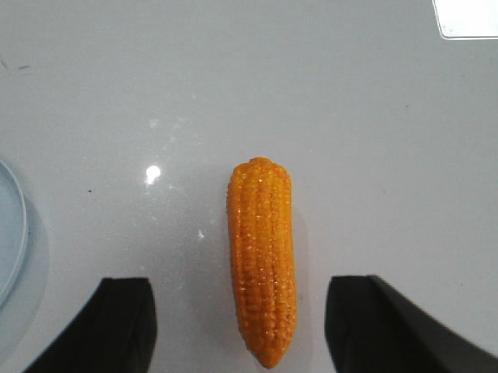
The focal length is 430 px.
Operator: how long is the thing, the corn at [259, 191]
Use inches. Format: JSON
Robot: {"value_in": 5.4}
Operator: To grasp the corn at [259, 191], what opening width is needed? Use inches. Format: JSON
Robot: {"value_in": 1.5}
Operator: what is distance of the corn at [259, 191] to the camera
Use inches. Format: JSON
Robot: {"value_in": 11.3}
